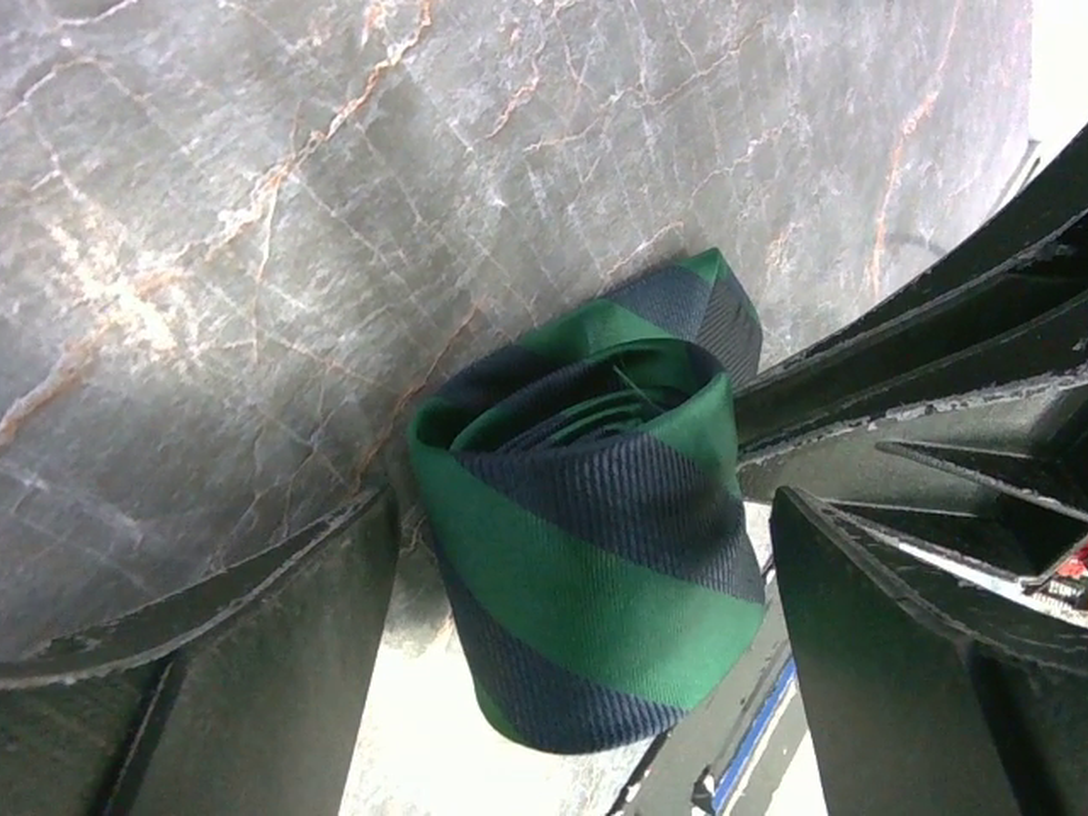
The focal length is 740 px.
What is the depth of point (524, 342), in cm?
17.3
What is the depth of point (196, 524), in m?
0.12
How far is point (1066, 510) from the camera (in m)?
0.16
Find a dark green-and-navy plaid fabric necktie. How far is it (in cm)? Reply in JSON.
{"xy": [572, 459], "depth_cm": 11.9}
